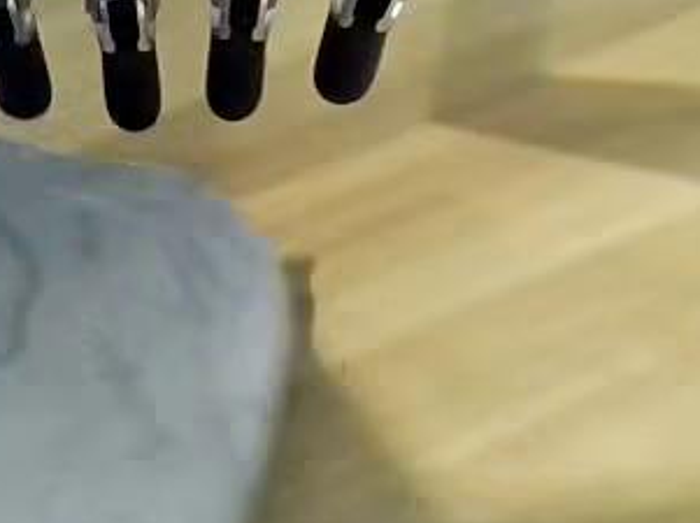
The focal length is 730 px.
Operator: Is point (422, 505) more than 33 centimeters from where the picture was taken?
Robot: No.
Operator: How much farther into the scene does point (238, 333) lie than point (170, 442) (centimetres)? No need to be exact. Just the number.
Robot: 3
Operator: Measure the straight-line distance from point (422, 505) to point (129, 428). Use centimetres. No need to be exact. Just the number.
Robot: 6
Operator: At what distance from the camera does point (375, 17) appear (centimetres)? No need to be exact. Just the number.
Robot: 14
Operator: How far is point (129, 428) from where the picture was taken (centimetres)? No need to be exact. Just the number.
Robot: 13
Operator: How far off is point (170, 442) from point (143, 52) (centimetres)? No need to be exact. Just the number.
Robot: 8
